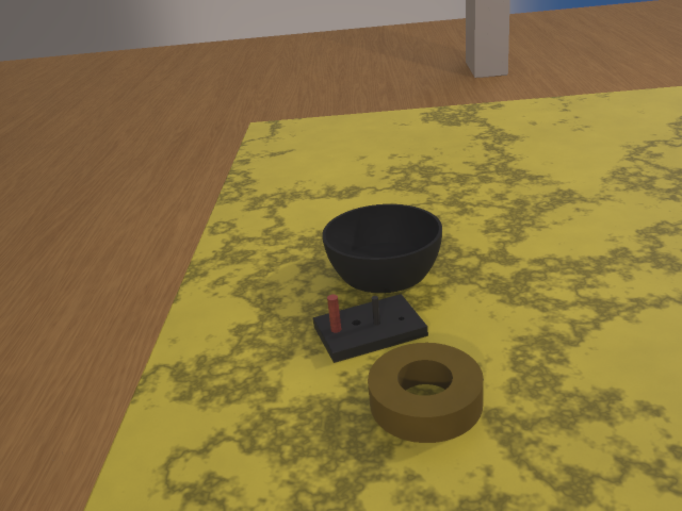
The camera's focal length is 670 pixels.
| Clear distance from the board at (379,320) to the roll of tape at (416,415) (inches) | 1.0in |
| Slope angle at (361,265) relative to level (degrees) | 84° |
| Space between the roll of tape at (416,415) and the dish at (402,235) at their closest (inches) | 3.2in |
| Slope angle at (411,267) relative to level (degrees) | 77° |
